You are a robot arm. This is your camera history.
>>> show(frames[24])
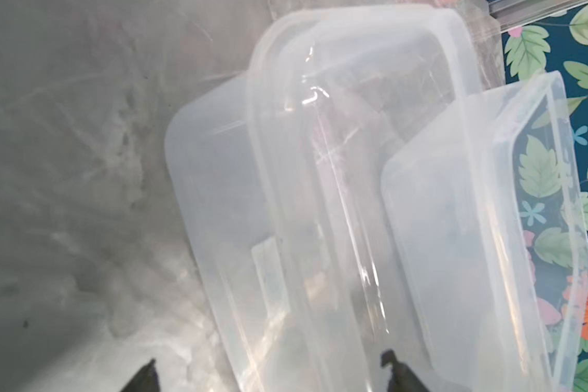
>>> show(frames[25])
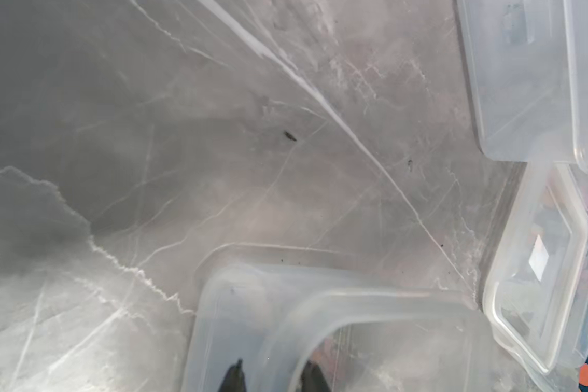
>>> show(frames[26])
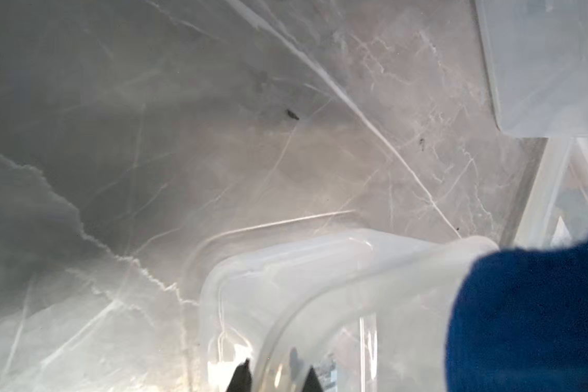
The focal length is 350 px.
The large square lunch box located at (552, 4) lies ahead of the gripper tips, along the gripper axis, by 149 millimetres.
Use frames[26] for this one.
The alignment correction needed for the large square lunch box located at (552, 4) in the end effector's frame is 150 millimetres to the right and 85 millimetres up.
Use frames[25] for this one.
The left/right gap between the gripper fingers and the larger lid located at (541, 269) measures 255 millimetres to the right.
